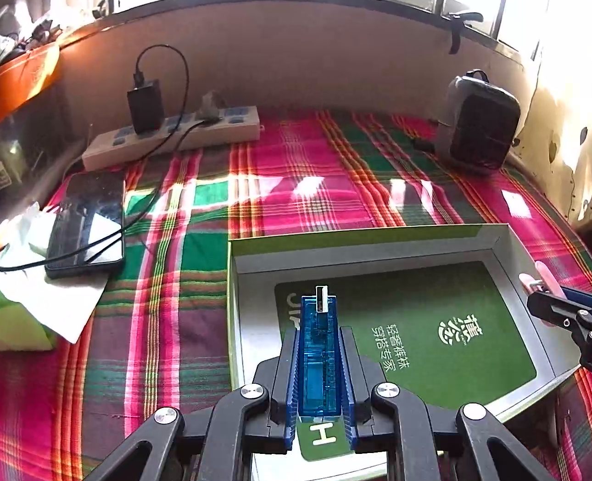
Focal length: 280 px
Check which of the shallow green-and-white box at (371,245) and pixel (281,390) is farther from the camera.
shallow green-and-white box at (371,245)

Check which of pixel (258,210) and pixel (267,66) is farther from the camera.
pixel (267,66)

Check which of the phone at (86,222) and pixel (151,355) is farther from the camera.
phone at (86,222)

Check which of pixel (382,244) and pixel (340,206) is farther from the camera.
pixel (340,206)

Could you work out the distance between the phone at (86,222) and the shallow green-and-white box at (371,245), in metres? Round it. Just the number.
0.25

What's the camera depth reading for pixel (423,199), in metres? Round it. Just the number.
0.28

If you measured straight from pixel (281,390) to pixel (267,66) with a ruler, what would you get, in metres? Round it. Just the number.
0.46

